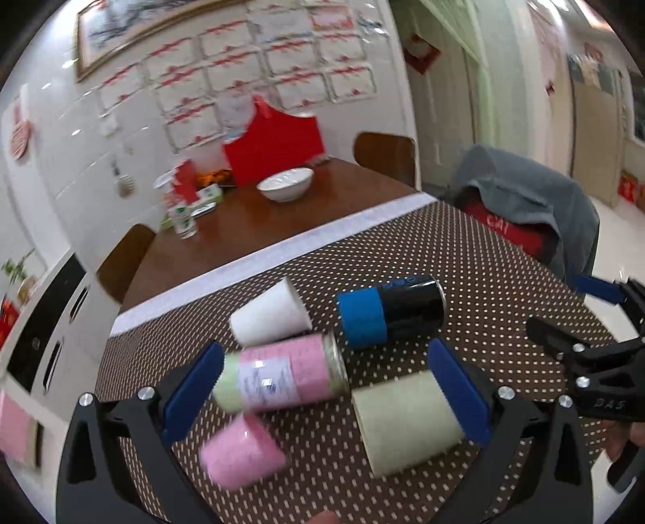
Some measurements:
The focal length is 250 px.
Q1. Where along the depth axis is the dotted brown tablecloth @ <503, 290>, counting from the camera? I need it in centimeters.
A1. 28.2 centimeters

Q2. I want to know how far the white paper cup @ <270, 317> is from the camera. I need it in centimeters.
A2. 27.4 centimeters

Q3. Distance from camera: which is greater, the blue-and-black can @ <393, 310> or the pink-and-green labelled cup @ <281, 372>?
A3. The blue-and-black can

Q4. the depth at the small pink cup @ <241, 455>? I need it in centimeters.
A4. 15.1 centimeters

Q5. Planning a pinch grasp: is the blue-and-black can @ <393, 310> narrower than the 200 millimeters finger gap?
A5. Yes

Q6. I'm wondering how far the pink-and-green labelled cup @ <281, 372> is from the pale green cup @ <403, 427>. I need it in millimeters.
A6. 116 millimeters

